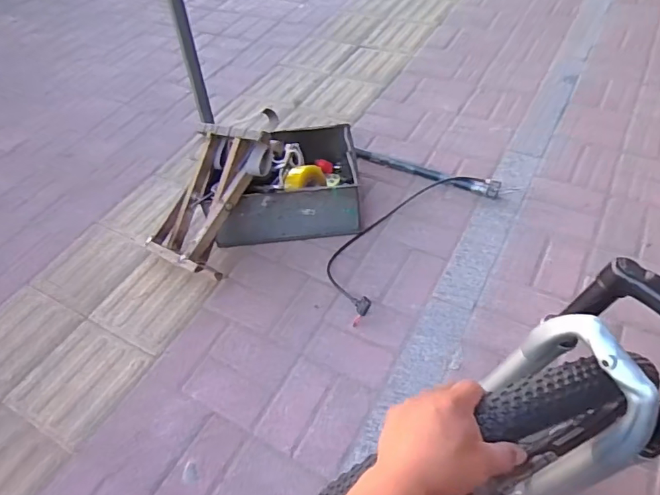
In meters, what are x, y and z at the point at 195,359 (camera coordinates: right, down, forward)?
(-0.310, 0.257, 1.109)

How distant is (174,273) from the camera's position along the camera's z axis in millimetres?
1260

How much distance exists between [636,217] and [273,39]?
4.651 feet

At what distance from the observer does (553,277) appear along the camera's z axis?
3.722 feet

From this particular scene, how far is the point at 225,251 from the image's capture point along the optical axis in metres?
1.278

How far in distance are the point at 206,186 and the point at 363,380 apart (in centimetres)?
60.5

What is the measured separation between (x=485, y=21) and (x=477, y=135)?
0.659 m

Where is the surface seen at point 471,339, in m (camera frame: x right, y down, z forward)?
(0.318, 0.205, 1.077)

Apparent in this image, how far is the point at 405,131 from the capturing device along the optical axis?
1500 millimetres

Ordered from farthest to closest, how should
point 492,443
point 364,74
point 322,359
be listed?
point 364,74 → point 322,359 → point 492,443

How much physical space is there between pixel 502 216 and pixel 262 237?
0.637m

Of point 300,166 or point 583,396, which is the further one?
point 300,166

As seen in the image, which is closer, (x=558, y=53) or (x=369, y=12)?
(x=558, y=53)

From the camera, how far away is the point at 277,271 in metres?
1.238

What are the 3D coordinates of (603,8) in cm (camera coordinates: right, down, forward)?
(105.1, -92.0, 185.1)

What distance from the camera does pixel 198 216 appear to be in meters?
1.217

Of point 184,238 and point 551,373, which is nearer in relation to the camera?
point 551,373

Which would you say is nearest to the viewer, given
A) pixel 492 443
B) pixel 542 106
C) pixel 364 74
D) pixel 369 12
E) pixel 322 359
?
pixel 492 443

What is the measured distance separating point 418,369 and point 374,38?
1.374m

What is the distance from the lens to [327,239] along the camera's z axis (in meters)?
1.285

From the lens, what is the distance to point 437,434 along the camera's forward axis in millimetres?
428

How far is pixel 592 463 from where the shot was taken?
0.515m

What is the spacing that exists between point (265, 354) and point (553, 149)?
102.1 centimetres
